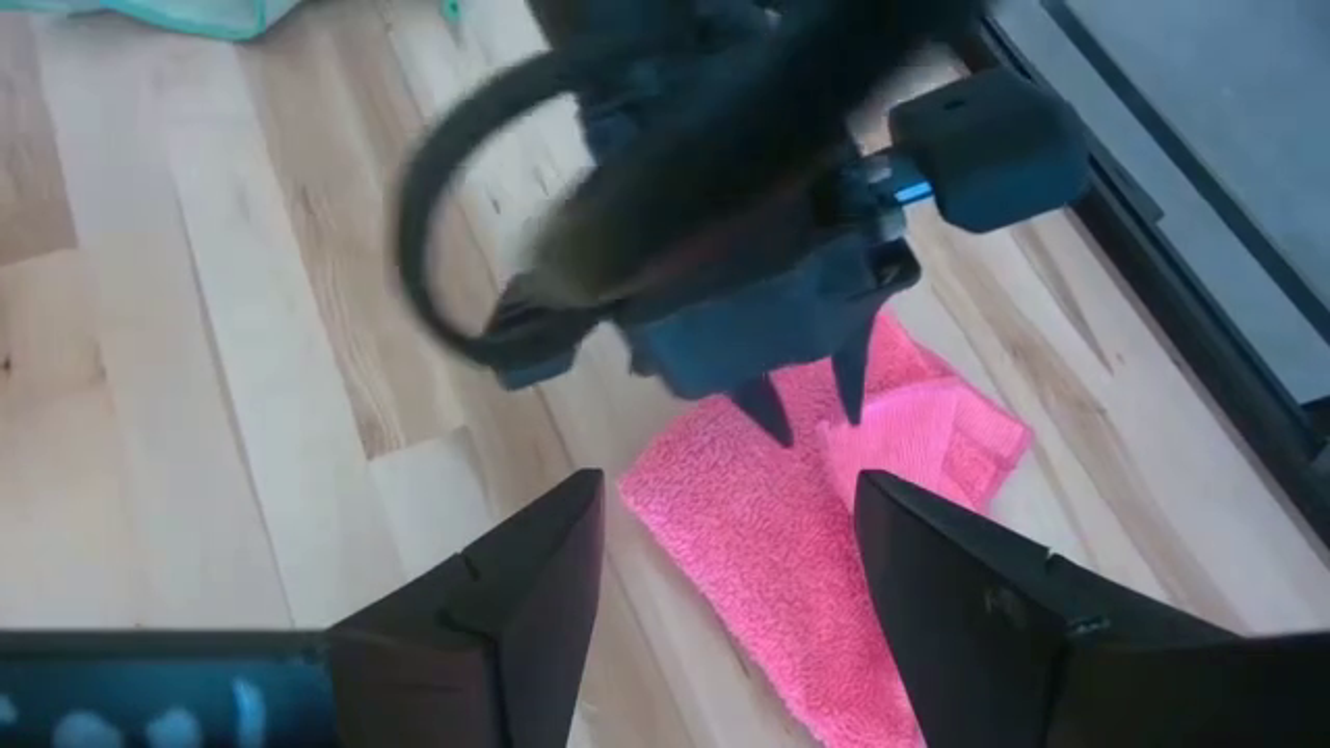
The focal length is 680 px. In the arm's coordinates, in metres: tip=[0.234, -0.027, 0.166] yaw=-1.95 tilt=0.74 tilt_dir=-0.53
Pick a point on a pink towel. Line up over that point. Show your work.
Pink towel: pixel (736, 499)
Spot straight below the gripper: (635, 584)
Offset right in the picture ≈ 0.044 m
Offset up in the picture ≈ 0.036 m
Picture right, in the arm's axes = (cos(yaw), sin(yaw)) = (cos(-1.95), sin(-1.95)) = (-0.370, -0.929)
Picture up, in the arm's axes = (-sin(yaw), cos(yaw)) = (0.929, -0.370)
Move = offset right × picture right + offset up × picture up = 0.044 × (-0.370, -0.929) + 0.036 × (0.929, -0.370) = (0.017, -0.054) m
Target = tip + move = (0.234, -0.027) + (0.017, -0.054) = (0.251, -0.081) m
Distance to move = √(0.017² + (-0.054)²) = 0.057 m
Lined up already (within 0.02 m)? 0.057 ≥ 0.02, so no
